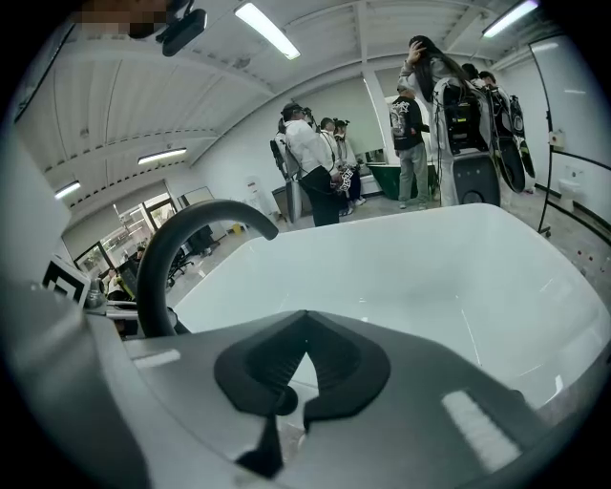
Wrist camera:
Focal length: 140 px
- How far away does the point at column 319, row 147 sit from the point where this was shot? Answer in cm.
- about 104.5 cm
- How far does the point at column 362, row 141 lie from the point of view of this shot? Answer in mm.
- about 2480 mm
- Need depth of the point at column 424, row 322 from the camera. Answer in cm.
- about 51.7 cm
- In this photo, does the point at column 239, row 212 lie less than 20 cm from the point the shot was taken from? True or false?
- true
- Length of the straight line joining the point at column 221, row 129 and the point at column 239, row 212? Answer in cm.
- about 427.5 cm
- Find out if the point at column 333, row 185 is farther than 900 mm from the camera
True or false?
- true
